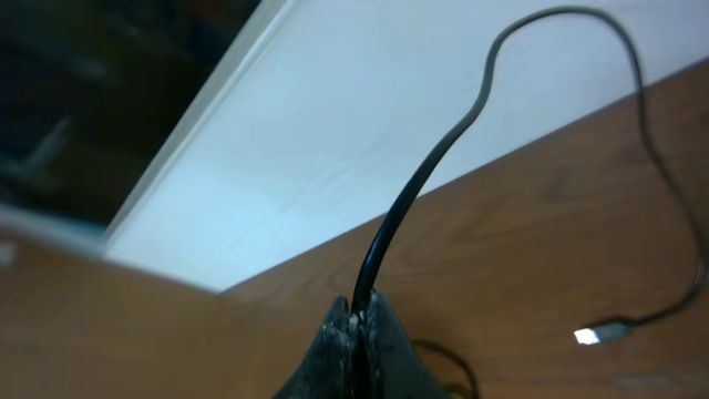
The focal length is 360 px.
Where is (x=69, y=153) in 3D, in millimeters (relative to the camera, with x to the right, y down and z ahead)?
(-667, -105, 842)

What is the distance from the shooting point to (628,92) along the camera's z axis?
41.6 centimetres

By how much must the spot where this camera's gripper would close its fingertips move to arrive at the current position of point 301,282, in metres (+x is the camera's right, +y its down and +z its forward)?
(-0.110, 0.154, 0.713)

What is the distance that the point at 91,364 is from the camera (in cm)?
91.9

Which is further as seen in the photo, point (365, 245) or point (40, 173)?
point (40, 173)

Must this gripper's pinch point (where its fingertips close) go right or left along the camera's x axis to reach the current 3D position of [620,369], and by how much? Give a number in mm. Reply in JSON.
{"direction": "right", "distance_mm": 246}

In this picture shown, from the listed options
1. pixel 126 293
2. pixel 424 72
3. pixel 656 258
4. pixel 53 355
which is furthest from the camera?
pixel 126 293

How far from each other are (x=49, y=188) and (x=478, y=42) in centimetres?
110.6

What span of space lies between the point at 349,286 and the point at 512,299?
1.038 ft

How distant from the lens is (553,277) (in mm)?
401

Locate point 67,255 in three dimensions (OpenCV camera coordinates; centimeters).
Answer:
(-77.3, 15.7, 96.8)

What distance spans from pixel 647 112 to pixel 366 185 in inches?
15.06

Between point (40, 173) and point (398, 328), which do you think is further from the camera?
point (40, 173)

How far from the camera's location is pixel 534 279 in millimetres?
415

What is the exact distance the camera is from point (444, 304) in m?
0.497

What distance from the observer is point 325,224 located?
741 mm

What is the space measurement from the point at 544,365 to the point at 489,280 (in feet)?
0.374

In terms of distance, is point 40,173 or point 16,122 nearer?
point 16,122

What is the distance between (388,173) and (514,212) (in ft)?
0.654

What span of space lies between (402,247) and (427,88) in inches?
10.82

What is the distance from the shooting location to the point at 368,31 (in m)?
0.386

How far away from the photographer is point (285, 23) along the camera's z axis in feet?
1.278

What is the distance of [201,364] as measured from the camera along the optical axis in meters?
1.042

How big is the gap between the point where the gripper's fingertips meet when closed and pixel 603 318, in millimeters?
365

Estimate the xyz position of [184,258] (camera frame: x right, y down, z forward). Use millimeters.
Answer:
(-458, 167, 984)

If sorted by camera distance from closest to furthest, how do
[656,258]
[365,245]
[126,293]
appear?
[656,258]
[365,245]
[126,293]

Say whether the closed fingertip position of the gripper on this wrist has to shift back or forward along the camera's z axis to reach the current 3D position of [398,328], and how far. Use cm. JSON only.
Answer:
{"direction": "back", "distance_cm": 1.9}
